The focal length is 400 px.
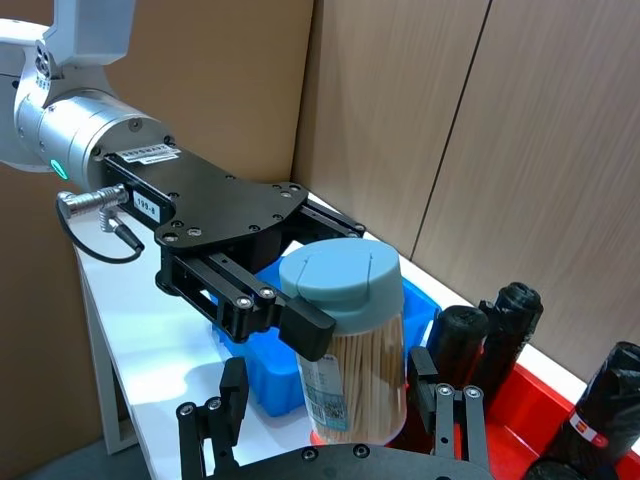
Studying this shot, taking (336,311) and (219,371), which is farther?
(219,371)

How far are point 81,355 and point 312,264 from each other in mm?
853

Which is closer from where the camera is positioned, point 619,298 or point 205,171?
point 205,171

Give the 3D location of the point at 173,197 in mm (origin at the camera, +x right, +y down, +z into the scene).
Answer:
(-66, -20, 180)

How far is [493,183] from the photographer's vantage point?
0.565 meters

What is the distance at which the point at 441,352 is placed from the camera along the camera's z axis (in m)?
0.305

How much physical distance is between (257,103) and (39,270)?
1.696ft

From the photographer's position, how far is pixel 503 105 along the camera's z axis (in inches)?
21.08

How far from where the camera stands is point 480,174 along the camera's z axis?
57.8 centimetres

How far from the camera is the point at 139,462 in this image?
3.021 feet

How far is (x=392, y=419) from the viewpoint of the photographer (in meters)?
0.173

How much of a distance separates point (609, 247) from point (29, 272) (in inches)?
34.56

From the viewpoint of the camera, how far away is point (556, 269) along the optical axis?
515 millimetres

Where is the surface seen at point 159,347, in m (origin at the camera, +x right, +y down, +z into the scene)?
(-0.180, 0.121, 0.444)

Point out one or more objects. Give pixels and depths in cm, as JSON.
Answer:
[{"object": "cotton swab jar", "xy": [356, 370], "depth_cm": 15.4}]

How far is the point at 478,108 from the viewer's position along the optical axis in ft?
1.853

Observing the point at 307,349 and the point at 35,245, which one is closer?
the point at 307,349

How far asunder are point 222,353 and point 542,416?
0.338m
